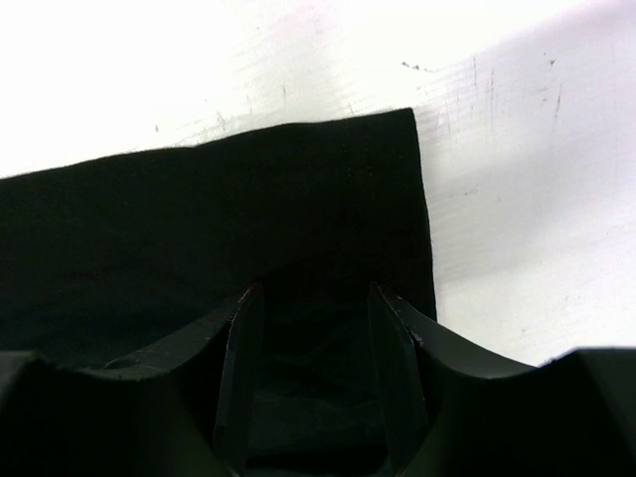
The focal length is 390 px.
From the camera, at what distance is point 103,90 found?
0.424 ft

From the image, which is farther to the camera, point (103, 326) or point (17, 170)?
point (103, 326)

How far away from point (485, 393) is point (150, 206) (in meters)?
0.133

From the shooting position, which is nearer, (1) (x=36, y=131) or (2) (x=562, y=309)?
(1) (x=36, y=131)

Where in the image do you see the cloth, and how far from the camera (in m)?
[199, 219], 0.148 m

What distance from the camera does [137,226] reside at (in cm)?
14.8

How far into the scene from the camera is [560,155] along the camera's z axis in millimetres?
138

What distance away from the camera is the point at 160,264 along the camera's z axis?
0.503 feet

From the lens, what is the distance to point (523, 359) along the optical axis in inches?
6.50

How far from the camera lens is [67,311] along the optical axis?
16.0 centimetres

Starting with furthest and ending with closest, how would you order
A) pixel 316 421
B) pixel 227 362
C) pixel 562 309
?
pixel 316 421 > pixel 562 309 > pixel 227 362

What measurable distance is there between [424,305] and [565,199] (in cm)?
6.5

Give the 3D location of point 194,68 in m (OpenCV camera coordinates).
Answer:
(-0.039, -0.055, 0.128)

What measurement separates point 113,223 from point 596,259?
187 millimetres

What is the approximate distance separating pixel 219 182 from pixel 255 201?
15mm

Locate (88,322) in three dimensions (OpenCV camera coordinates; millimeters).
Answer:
(-94, 36, 162)

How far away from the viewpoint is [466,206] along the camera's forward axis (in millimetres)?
144

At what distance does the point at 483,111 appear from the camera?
5.25 inches
